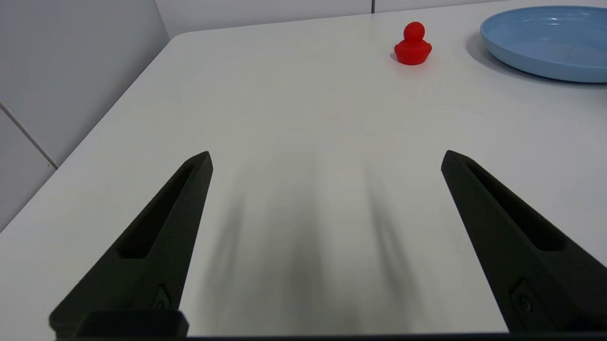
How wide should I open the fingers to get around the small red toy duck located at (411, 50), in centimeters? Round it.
4 cm
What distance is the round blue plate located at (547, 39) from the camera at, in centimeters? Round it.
Somewhere near 40 cm.
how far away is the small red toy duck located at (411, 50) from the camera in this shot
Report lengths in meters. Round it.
Roughly 0.38 m.
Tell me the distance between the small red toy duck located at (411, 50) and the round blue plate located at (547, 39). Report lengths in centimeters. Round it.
It's about 19 cm.
